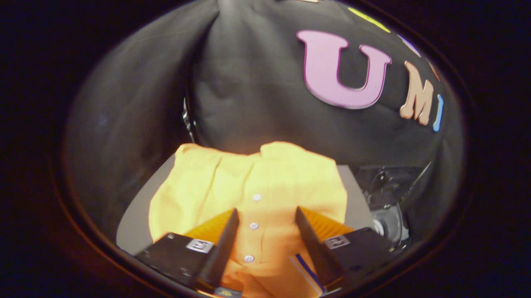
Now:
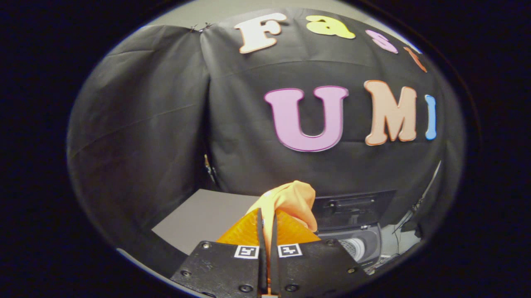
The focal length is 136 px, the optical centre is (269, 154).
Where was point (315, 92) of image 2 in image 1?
[361, 48]
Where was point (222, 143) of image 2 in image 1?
[214, 84]
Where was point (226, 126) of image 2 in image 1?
[229, 59]
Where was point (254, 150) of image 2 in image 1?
[264, 95]
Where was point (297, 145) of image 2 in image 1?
[328, 95]
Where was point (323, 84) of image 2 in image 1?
[369, 45]
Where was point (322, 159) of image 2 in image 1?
[352, 119]
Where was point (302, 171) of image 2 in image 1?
[325, 131]
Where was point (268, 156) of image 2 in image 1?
[284, 105]
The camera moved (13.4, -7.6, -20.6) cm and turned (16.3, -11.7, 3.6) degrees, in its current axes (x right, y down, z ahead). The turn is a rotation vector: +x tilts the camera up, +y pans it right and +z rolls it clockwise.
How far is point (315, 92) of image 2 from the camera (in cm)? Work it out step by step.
Same point in image 1: (361, 48)
Lens distortion: too large to triangulate
Estimated depth ≈ 44.9 cm
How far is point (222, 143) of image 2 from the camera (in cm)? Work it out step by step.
Same point in image 1: (214, 84)
Lens distortion: too large to triangulate
Estimated depth ≈ 66.6 cm
